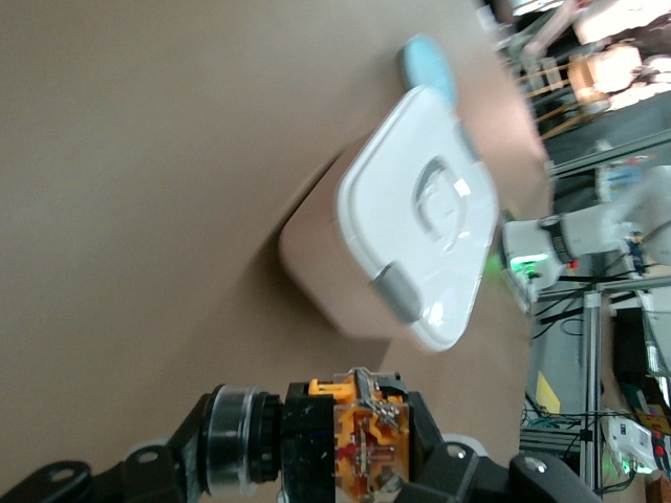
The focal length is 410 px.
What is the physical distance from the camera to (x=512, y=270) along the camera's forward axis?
1.062 metres

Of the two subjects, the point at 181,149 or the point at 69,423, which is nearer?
the point at 69,423

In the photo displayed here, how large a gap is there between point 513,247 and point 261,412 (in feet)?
3.409

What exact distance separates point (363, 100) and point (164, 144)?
1.353 feet

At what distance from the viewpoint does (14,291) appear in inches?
12.36

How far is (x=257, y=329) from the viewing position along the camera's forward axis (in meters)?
0.467

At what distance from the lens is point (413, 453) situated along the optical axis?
130mm

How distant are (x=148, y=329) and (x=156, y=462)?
30.0 centimetres

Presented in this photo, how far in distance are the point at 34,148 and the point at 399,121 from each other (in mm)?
369

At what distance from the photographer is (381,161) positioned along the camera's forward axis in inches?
17.14

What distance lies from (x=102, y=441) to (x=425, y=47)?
3.090 ft

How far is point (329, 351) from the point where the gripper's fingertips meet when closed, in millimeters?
381

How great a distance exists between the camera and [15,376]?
0.304 meters

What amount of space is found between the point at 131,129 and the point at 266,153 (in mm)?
170

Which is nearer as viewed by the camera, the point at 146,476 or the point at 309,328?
the point at 146,476

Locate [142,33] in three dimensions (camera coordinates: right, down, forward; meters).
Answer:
(-0.215, -0.244, 0.439)

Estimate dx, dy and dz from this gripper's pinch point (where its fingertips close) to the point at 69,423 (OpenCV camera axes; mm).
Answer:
(-204, 72, 157)

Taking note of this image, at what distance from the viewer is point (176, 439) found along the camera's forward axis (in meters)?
0.124

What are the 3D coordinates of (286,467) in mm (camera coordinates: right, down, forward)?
(-16, 65, 123)

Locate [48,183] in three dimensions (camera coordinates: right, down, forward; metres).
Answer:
(-0.250, -0.062, 0.346)

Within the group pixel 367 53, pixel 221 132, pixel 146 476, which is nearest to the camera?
pixel 146 476

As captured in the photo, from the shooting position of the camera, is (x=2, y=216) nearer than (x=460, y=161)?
Yes

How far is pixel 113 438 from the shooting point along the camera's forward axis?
13.39 inches

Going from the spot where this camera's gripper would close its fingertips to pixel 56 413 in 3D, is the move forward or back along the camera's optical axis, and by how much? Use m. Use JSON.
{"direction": "forward", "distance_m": 0.152}

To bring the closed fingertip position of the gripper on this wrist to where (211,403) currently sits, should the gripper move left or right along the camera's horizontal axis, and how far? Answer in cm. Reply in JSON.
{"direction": "left", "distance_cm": 3.2}

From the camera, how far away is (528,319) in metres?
1.099

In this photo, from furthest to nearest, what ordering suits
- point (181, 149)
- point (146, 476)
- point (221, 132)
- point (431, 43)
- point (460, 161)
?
point (431, 43) → point (460, 161) → point (221, 132) → point (181, 149) → point (146, 476)
